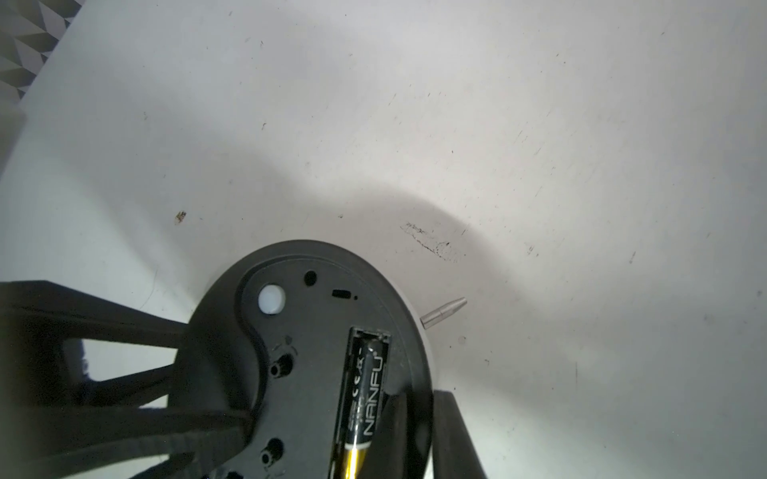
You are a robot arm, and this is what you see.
how much do we translate the arm in the plane at right angles to the fingers to target the battery
[millimetres] No need to be exact.
Left by 12 millimeters; down by 2 millimeters
What's the range from the camera to the battery?
(A) 49 millimeters
(B) 95 millimeters
B
